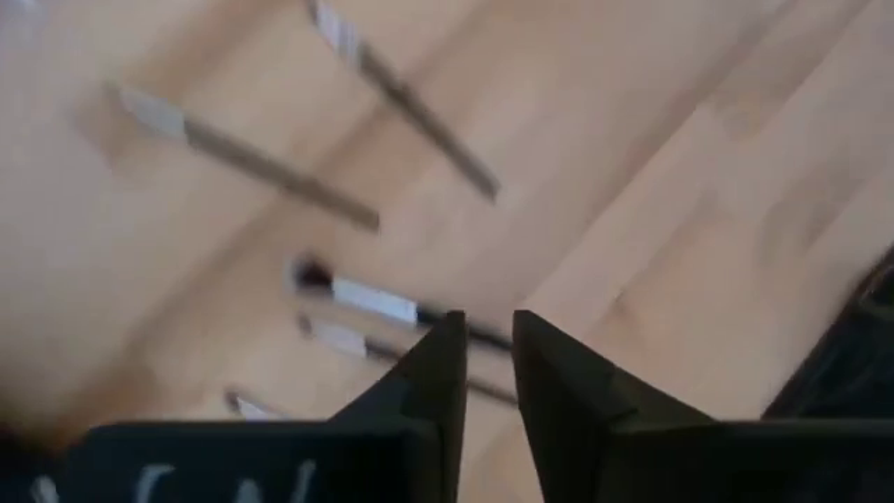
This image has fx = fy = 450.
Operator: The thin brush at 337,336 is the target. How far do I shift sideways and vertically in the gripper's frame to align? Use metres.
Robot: Left 0.071 m, down 0.068 m
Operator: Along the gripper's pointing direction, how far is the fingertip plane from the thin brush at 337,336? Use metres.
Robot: 0.116 m
